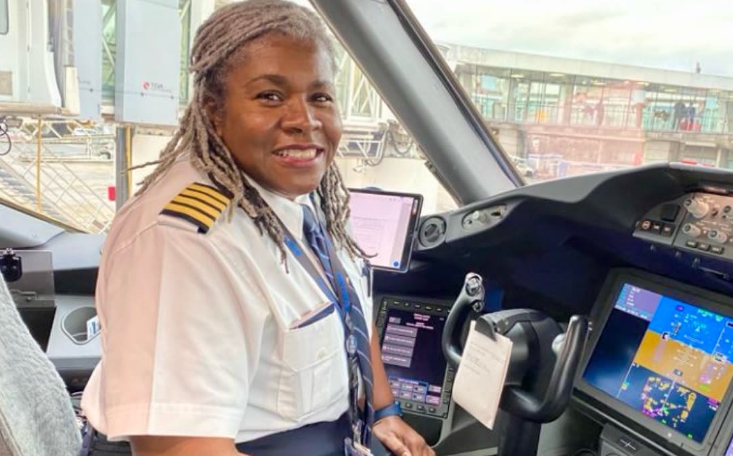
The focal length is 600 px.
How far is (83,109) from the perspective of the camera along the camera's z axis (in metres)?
2.38

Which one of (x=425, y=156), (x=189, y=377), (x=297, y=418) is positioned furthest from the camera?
(x=425, y=156)

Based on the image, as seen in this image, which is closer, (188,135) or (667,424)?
(188,135)

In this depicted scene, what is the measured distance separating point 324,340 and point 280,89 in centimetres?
43

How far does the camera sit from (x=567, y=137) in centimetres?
195

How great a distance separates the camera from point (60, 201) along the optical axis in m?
2.33

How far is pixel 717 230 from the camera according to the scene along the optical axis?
3.94 feet

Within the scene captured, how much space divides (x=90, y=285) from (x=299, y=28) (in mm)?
1806

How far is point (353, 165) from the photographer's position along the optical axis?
201cm

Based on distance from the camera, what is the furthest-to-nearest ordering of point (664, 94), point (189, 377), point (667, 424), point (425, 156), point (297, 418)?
point (425, 156) > point (664, 94) > point (667, 424) > point (297, 418) > point (189, 377)

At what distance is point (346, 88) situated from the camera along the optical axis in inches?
75.6

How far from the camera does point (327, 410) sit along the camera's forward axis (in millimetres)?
1091

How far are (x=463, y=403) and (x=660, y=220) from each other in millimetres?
593

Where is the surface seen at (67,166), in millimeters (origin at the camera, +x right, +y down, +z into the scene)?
(-1074, -219, 2179)

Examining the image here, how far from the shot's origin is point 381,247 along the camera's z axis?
6.34 feet

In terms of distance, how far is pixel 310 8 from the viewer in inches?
44.8

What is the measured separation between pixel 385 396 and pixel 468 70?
1.25 m

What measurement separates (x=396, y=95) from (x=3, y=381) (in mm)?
1561

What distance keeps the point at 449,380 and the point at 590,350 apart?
1.50 feet

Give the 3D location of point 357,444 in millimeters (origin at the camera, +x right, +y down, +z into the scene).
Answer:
(-18, 416, 1147)

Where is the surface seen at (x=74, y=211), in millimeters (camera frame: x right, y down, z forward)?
(-1153, -63, 2391)

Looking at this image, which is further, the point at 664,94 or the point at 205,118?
the point at 664,94

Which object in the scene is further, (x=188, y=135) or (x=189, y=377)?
(x=188, y=135)
